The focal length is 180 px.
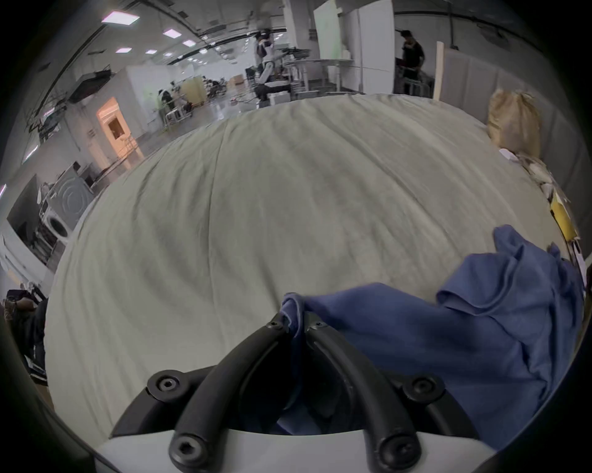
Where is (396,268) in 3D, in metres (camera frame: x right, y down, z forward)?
(0.080, 0.025, 0.124)

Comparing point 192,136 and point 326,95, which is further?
point 326,95

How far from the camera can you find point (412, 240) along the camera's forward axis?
136 millimetres

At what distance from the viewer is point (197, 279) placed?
0.141 m

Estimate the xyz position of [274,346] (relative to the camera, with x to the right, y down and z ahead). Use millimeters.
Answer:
(-10, 52, 73)

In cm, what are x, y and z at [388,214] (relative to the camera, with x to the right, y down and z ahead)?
(9.0, -2.1, 15.6)

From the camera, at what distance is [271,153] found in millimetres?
256

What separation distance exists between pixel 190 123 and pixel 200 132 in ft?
13.181

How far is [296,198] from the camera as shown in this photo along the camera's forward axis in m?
0.184

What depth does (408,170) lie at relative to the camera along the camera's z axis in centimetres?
19.6

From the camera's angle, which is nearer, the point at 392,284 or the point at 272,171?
the point at 392,284

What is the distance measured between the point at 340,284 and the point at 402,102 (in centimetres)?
71.6

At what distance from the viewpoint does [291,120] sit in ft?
1.137

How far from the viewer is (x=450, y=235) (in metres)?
0.132

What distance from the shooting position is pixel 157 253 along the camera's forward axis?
0.168m

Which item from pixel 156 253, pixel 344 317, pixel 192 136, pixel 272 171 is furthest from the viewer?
pixel 192 136

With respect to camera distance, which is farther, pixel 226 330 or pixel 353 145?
pixel 353 145

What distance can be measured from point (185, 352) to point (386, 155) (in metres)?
0.328

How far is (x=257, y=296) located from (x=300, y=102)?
600mm

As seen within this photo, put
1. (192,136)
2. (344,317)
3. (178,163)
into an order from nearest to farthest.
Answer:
(344,317) → (178,163) → (192,136)

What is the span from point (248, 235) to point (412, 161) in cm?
24.7

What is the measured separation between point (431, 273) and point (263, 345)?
136mm

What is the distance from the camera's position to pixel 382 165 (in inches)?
8.07
